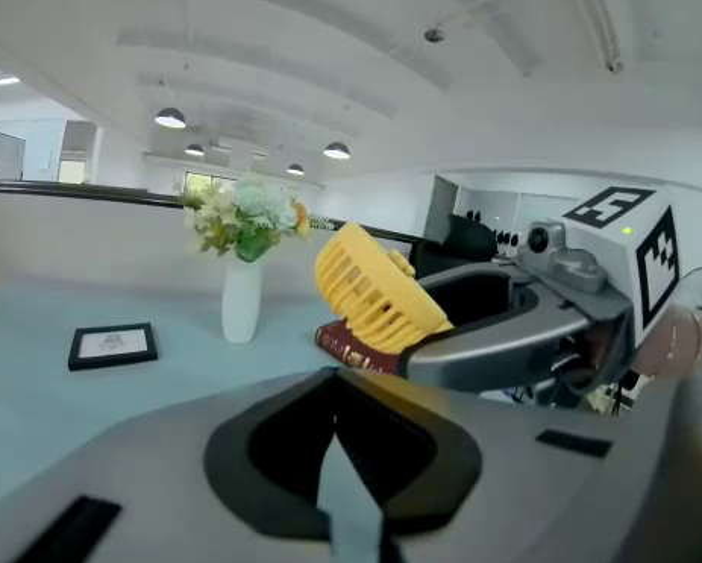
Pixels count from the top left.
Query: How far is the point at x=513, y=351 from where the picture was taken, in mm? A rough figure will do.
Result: 92 millimeters
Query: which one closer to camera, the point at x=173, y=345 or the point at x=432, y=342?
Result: the point at x=432, y=342
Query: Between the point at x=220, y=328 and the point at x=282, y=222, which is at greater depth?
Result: the point at x=220, y=328
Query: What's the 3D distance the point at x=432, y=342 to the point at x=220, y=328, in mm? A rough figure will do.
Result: 490 millimeters
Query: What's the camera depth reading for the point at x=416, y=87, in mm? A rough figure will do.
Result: 3010 millimeters
